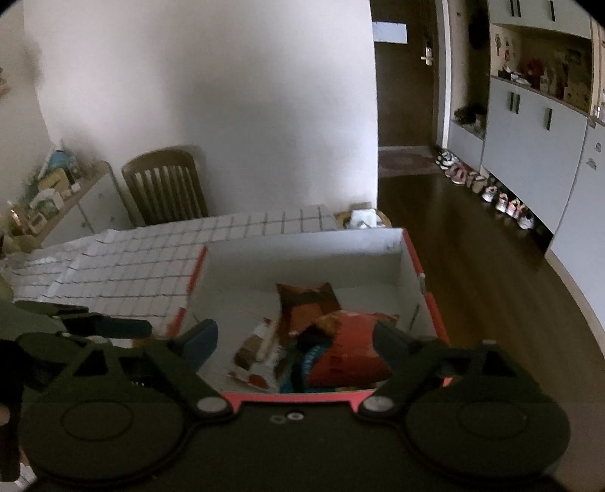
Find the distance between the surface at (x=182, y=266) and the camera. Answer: 517 millimeters
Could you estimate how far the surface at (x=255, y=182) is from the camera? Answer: 1256 millimeters
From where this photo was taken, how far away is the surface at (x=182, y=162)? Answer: 1059 millimeters
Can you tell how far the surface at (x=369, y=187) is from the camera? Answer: 1279 millimeters
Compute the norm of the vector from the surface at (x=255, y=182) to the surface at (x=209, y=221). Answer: 683 millimeters
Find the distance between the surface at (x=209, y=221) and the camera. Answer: 626 millimeters
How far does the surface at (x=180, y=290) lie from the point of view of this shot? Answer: 470 millimeters
